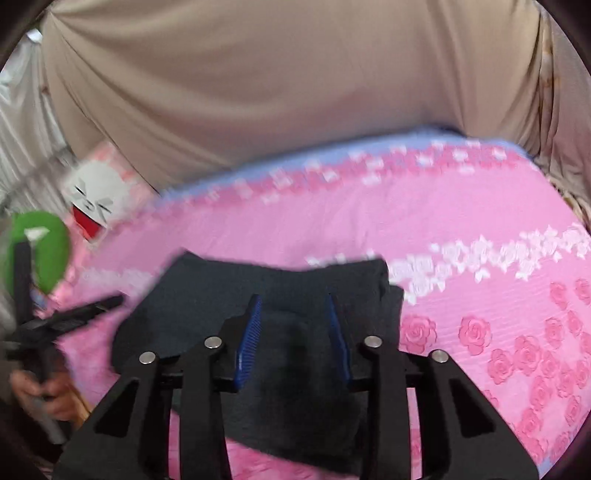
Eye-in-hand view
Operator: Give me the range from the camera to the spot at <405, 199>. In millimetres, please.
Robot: ~332 millimetres
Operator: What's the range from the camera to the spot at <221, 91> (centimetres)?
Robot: ~39.9 centimetres
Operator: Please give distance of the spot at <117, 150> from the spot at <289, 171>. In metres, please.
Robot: ~0.683 metres
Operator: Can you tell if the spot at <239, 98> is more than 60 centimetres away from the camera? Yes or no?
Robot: no
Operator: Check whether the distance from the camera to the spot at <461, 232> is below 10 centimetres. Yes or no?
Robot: no
